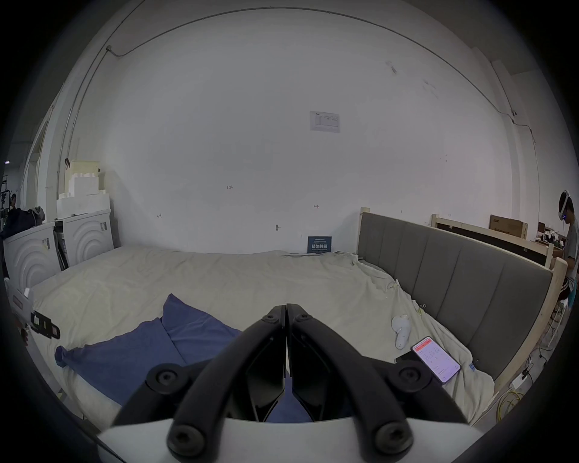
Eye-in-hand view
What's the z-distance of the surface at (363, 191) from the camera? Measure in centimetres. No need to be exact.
119
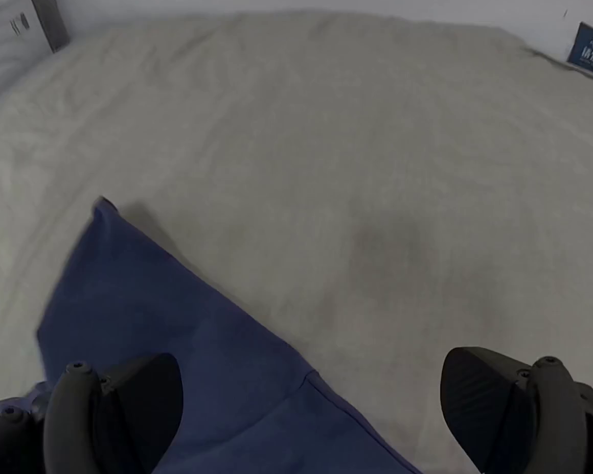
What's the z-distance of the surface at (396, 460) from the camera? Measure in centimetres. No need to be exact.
11
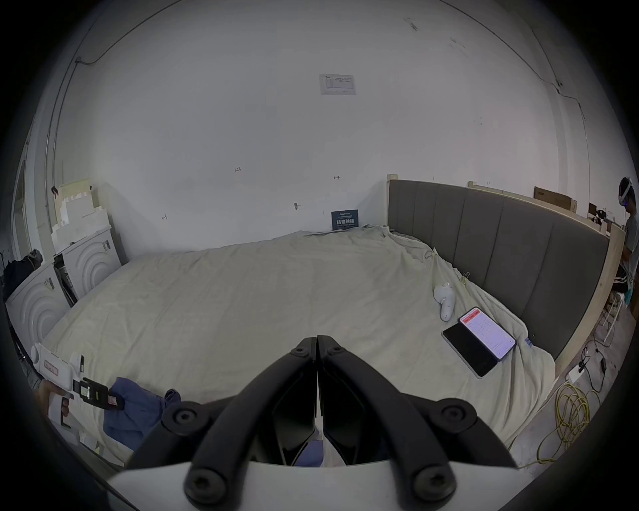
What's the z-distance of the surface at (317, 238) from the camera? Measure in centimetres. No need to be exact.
108
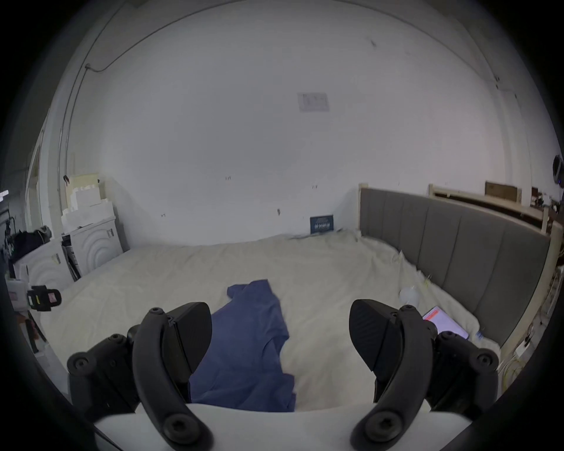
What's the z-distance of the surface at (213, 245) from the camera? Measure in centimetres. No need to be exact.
115
